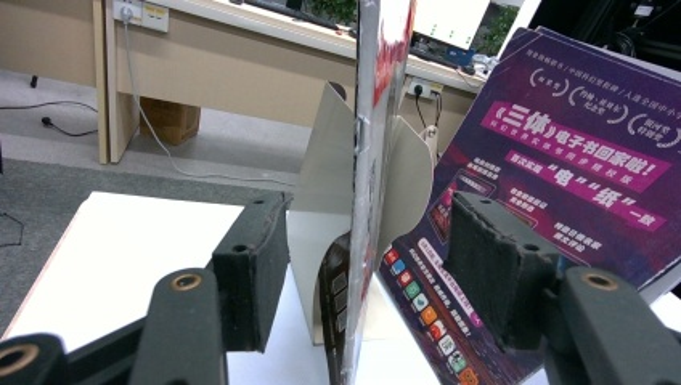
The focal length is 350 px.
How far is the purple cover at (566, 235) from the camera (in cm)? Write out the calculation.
Real size ~ 17.8 cm
Edges: (439, 162), (647, 283)
Apparent size = sqrt((647 - 439)**2 + (283 - 162)**2) = 241 px
Depth = focal length * real size / apparent size = 350 * 17.8 / 241 = 25.9 cm
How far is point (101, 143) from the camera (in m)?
1.436
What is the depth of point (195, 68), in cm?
136.4
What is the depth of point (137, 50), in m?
1.281
